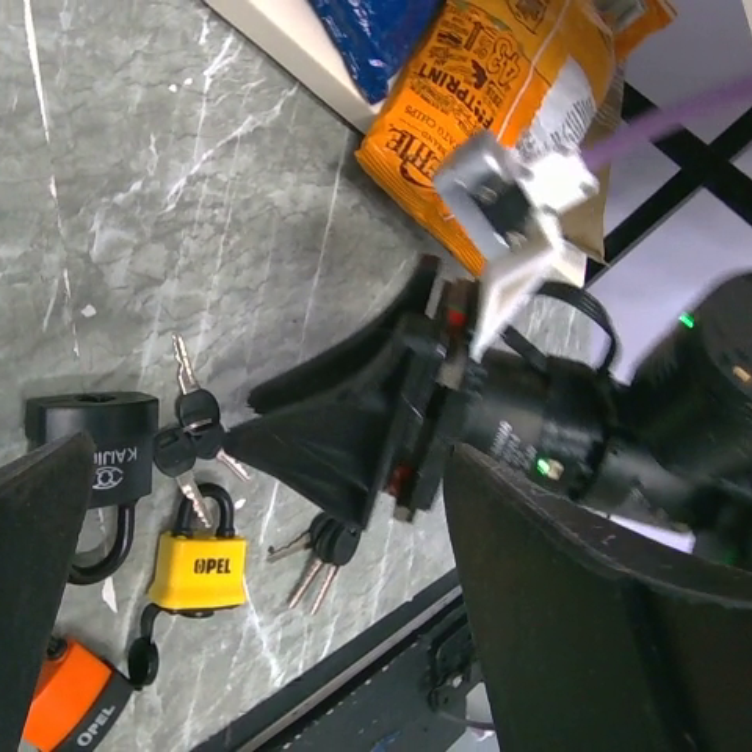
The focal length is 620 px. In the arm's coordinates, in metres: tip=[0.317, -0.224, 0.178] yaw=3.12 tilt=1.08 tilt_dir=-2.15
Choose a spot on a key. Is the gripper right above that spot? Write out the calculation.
Key: at (173, 445)
Where the gripper would land: (37, 412)
Error right in the image ≈ 0.076 m
Error up in the image ≈ -0.022 m
Image right, in the arm's axes = (cos(yaw), sin(yaw)) = (cos(3.12), sin(3.12)) = (-1.000, 0.022)
Image up, in the arm's axes = (-sin(yaw), cos(yaw)) = (-0.022, -1.000)
Move = error right × image right + error up × image up = 0.076 × (-1.000, 0.022) + (-0.022) × (-0.022, -1.000) = (-0.076, 0.024) m
New position = tip + move = (0.317, -0.224) + (-0.076, 0.024) = (0.241, -0.200) m
Distance to move = √((-0.076)² + 0.024²) = 0.080 m
Lined up (within 0.02 m)? 0.080 ≥ 0.02, so no
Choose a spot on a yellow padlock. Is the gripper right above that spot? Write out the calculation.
Yellow padlock: at (201, 564)
Where the gripper would land: (37, 412)
Error right in the image ≈ 0.083 m
Error up in the image ≈ -0.082 m
Image right, in the arm's axes = (cos(yaw), sin(yaw)) = (cos(3.12), sin(3.12)) = (-1.000, 0.022)
Image up, in the arm's axes = (-sin(yaw), cos(yaw)) = (-0.022, -1.000)
Move = error right × image right + error up × image up = 0.083 × (-1.000, 0.022) + (-0.082) × (-0.022, -1.000) = (-0.081, 0.084) m
New position = tip + move = (0.317, -0.224) + (-0.081, 0.084) = (0.236, -0.140) m
Distance to move = √((-0.081)² + 0.084²) = 0.117 m
Lined up (within 0.02 m)? 0.117 ≥ 0.02, so no
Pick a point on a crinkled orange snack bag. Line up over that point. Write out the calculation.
Crinkled orange snack bag: at (514, 69)
Where the gripper would land: (37, 412)
Error right in the image ≈ 0.280 m
Error up in the image ≈ 0.210 m
Image right, in the arm's axes = (cos(yaw), sin(yaw)) = (cos(3.12), sin(3.12)) = (-1.000, 0.022)
Image up, in the arm's axes = (-sin(yaw), cos(yaw)) = (-0.022, -1.000)
Move = error right × image right + error up × image up = 0.280 × (-1.000, 0.022) + 0.210 × (-0.022, -1.000) = (-0.285, -0.204) m
New position = tip + move = (0.317, -0.224) + (-0.285, -0.204) = (0.032, -0.428) m
Distance to move = √((-0.285)² + (-0.204)²) = 0.350 m
Lined up before the move (within 0.02 m)? 0.350 ≥ 0.02, so no
